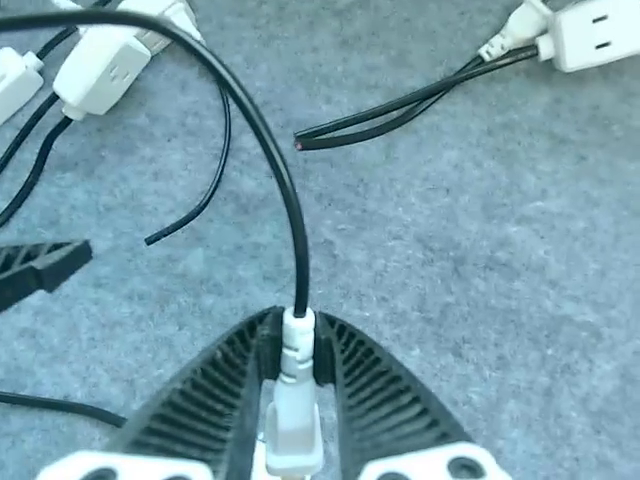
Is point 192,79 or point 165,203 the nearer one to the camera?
point 165,203

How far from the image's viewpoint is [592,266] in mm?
203

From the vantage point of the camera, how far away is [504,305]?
0.205 meters

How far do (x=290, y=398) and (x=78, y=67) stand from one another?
21.3 cm

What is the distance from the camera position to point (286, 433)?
125 millimetres

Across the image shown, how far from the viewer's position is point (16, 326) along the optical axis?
9.76 inches

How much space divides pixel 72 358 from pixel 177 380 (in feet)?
0.589

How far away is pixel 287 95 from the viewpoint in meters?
0.256

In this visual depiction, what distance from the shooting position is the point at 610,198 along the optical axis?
0.209 metres

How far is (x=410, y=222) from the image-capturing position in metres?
0.224

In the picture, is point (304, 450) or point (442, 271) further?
point (442, 271)

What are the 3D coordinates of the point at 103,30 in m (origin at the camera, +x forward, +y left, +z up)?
(0.233, 0.117, 0.108)

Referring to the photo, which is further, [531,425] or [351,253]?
[351,253]

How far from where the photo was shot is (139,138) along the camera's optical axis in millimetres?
267

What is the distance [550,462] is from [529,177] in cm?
12.6

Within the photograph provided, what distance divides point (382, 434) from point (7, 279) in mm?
104

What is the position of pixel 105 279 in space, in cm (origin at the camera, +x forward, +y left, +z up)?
(24.6, 12.2, -2.1)

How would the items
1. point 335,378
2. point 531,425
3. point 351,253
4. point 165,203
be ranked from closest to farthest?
point 335,378
point 531,425
point 351,253
point 165,203

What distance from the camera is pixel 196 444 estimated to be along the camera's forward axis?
80 millimetres

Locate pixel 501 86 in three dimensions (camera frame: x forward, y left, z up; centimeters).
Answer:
(23.4, -8.9, 8.0)

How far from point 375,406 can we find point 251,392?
0.027m

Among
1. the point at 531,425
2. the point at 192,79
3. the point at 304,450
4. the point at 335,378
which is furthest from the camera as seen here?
the point at 192,79
